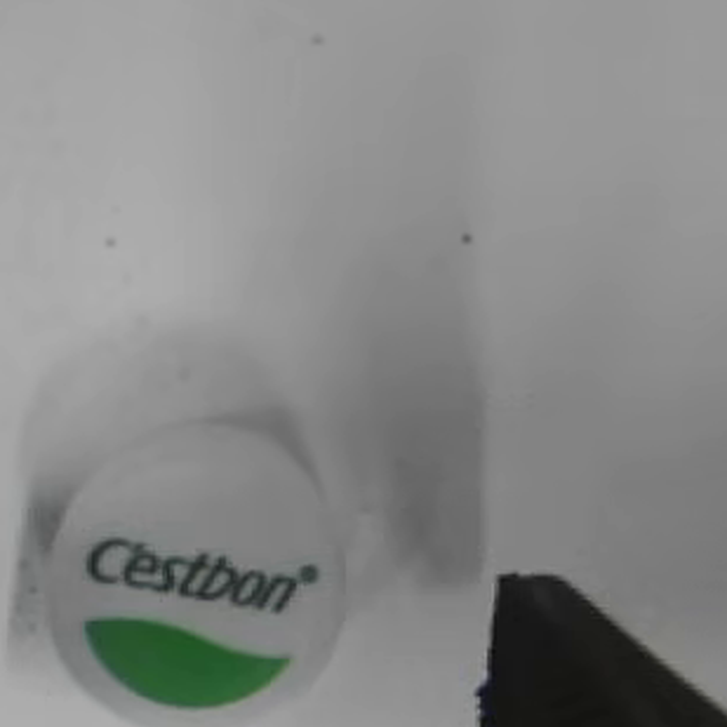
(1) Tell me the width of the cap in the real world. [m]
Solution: 0.029 m or so.
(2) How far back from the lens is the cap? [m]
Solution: The cap sits about 0.109 m away.
